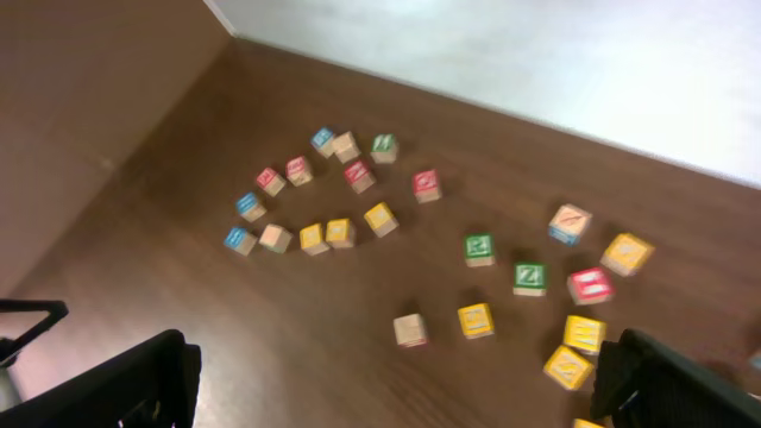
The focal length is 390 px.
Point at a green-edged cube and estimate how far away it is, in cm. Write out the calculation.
Position in the image: (479, 243)
Opposite edges: (478, 235), (481, 266)
Span in pixels = sqrt((481 - 478)^2 + (266 - 235)^2) = 31 px
Actual span ≈ 3.9 cm
Depth = focal length * actual span / span in pixels = 390 * 3.9 / 31 = 49.1 cm
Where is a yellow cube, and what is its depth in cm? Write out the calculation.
Position in the image: (627, 253)
Opposite edges: (616, 271), (637, 238)
Span in pixels = sqrt((637 - 616)^2 + (271 - 238)^2) = 39 px
Actual span ≈ 4.2 cm
Depth = focal length * actual span / span in pixels = 390 * 4.2 / 39 = 42.0 cm
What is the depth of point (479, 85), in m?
0.565
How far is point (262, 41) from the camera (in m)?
0.883
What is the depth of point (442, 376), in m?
0.448
